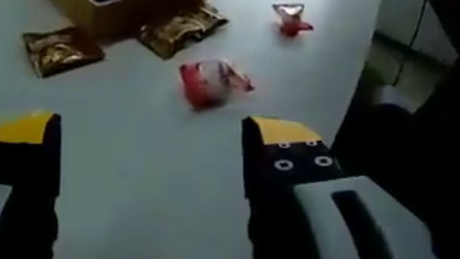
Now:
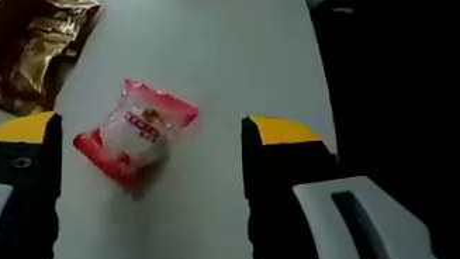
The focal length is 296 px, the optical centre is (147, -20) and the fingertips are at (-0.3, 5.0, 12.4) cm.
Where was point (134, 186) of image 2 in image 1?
[199, 104]
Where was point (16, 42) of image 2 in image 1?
[167, 15]
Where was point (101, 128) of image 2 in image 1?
[202, 63]
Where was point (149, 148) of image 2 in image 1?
[220, 88]
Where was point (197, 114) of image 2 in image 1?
[253, 90]
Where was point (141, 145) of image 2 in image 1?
[217, 83]
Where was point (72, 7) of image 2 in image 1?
[211, 14]
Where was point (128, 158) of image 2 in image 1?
[206, 84]
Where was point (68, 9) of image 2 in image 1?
[208, 14]
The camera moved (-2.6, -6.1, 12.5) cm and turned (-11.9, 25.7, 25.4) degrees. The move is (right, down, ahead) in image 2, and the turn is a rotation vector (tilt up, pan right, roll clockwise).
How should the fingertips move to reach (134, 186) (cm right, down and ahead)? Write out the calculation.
Same point in image 1: (199, 104)
Lens distortion: too large to triangulate
Depth by eye ≈ 13.4 cm
Right of the camera ≈ -0.7 cm
Down from the camera ≈ 11.3 cm
From the fingertips = (right, down, depth) − fingertips = (-0.7, 11.3, 13.4) − (-0.3, 5.0, 12.4) = (-0.4, 6.3, 1.0) cm
Between the fingers? no
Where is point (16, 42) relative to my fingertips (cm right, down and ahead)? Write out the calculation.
Same point in image 1: (167, 15)
Lens distortion: too large to triangulate
Depth by eye ≈ 22.6 cm
Right of the camera ≈ -11.0 cm
Down from the camera ≈ 5.2 cm
From the fingertips = (right, down, depth) − fingertips = (-11.0, 5.2, 22.6) − (-0.3, 5.0, 12.4) = (-10.7, 0.2, 10.2) cm
Between the fingers? no
